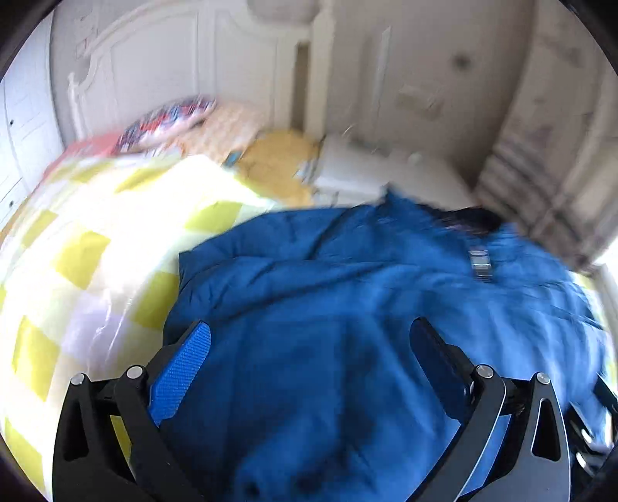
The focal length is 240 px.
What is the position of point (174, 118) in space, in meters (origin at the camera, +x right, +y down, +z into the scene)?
(-0.410, -0.413, 0.544)

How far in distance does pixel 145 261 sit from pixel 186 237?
0.05m

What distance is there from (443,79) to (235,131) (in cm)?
76.8

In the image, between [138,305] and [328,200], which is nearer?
[138,305]

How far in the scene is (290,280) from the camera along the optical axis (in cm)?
16.1

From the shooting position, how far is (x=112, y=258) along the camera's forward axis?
6.61 inches

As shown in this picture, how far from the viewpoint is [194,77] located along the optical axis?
67.7 cm

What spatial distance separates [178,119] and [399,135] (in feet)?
2.57

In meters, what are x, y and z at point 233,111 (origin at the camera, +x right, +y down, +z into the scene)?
(-0.278, -0.514, 0.706)

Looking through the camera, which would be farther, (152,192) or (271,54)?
(271,54)

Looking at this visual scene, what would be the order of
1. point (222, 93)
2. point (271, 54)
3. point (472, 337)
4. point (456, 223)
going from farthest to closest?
1. point (222, 93)
2. point (271, 54)
3. point (456, 223)
4. point (472, 337)

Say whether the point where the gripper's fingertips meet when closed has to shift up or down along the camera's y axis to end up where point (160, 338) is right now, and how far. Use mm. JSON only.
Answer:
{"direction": "down", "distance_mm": 32}

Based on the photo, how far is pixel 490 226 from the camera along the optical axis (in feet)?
0.83

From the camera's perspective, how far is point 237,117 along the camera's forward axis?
0.69 m

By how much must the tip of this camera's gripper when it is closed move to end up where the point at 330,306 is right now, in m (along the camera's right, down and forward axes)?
(0.012, -0.004, 0.016)

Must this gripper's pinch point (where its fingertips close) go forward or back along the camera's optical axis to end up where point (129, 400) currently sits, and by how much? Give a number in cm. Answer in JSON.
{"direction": "back", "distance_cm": 8.3}

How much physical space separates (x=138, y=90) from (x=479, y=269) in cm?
135.0

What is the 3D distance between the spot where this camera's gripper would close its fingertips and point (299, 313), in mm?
15

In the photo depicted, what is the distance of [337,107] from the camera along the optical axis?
0.77m

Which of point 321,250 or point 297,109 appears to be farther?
point 297,109

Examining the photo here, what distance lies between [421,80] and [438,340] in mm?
928

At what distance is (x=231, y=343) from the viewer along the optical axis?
132 mm

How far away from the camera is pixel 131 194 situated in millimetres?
203

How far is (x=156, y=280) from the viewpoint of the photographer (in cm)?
19.3

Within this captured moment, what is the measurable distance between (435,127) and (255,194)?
0.83 meters

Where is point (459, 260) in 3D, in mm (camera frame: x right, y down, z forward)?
(148, 4, 206)

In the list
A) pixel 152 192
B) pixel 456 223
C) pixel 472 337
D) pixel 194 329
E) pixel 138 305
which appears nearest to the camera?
pixel 194 329
